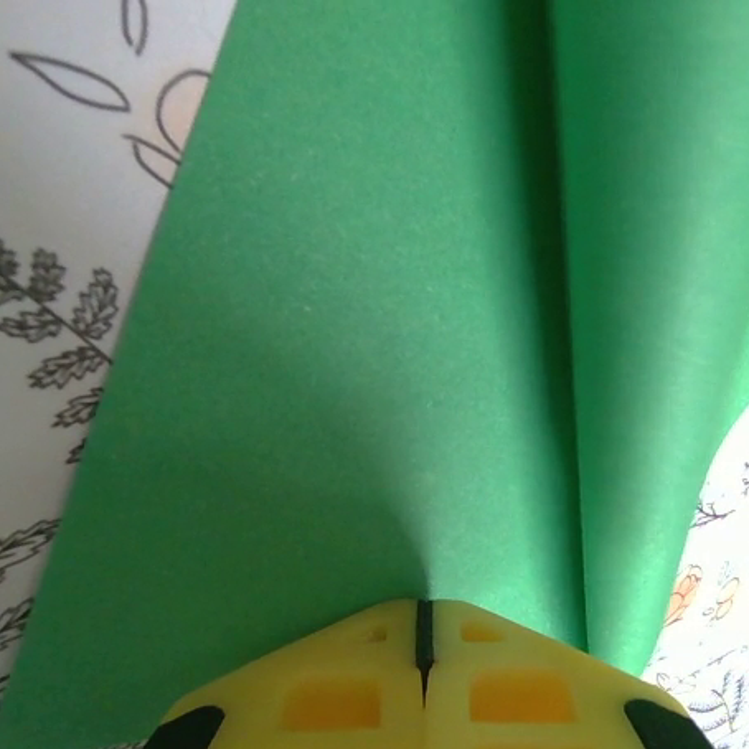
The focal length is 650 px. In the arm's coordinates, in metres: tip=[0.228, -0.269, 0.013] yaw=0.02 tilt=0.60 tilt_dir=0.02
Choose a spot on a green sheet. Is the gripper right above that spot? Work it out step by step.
Green sheet: at (334, 433)
Where the gripper would land: (416, 624)
Offset right in the picture ≈ -0.012 m
Offset up in the picture ≈ 0.036 m
Picture right, in the arm's axes = (cos(yaw), sin(yaw)) = (cos(0.02), sin(0.02)) = (1.000, 0.020)
Picture up, in the arm's axes = (-sin(yaw), cos(yaw)) = (-0.020, 1.000)
Move = offset right · picture right + offset up · picture up = -0.012 · (1.000, 0.020) + 0.036 · (-0.020, 1.000) = (-0.013, 0.036) m
Goal = tip + move = (0.228, -0.269) + (-0.013, 0.036) = (0.215, -0.233) m
Distance to move = √((-0.013)² + 0.036²) = 0.038 m
Lined up (within 0.02 m)? 0.038 ≥ 0.02, so no
